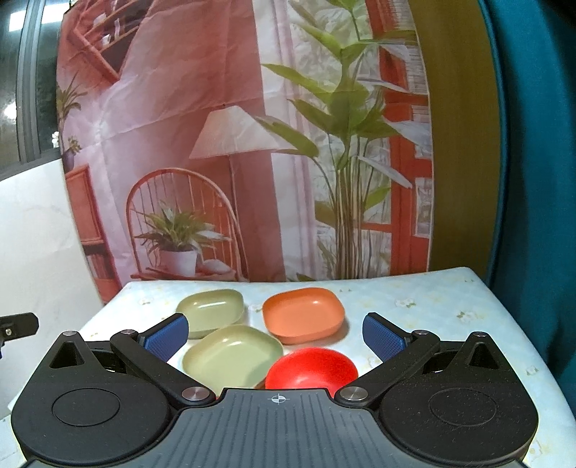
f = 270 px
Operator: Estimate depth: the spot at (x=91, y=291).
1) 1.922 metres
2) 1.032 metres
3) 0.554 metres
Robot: 2)
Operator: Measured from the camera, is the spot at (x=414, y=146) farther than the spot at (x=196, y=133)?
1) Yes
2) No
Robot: 2)
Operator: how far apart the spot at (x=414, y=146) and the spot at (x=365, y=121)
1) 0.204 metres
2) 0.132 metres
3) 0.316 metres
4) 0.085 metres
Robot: 2)
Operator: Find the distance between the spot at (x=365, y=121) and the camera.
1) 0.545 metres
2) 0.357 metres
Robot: 1)
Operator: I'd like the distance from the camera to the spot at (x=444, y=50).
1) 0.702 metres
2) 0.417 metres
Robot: 2)
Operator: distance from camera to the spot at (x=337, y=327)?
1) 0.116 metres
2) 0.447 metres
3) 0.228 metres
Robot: 2)
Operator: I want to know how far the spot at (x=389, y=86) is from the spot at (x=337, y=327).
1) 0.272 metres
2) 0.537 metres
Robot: 2)
